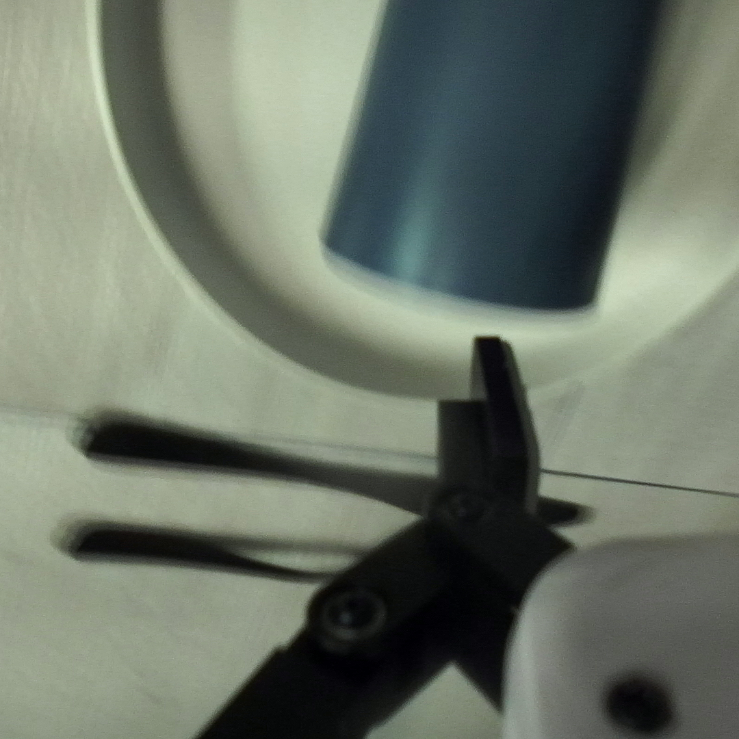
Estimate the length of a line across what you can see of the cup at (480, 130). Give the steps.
True size ≈ 8.3 cm
Opposite edges: (361, 104), (627, 164)
Size in pixels = √((627 - 361)² + (164 - 104)²) = 273 px
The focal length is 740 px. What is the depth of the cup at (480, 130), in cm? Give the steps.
Depth = focal length × true size / size in pixels = 740 × 8.3 / 273 = 22.5 cm
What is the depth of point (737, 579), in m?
0.078
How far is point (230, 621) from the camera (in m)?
0.355
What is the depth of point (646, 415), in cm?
35.7
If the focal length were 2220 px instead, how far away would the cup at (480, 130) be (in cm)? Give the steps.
Depth = focal length × true size / size in pixels = 2220 × 8.3 / 273 = 67.5 cm
